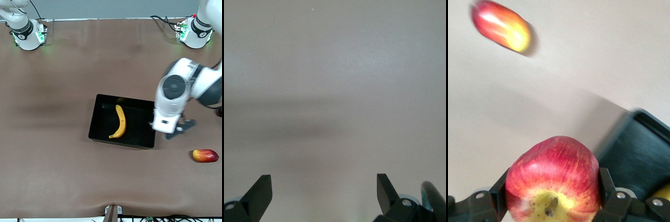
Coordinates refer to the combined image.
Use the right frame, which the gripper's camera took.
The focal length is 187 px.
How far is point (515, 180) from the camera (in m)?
0.127
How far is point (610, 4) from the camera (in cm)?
33.2
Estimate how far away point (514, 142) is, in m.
0.386
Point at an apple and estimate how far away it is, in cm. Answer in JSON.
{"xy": [553, 178], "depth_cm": 12.3}
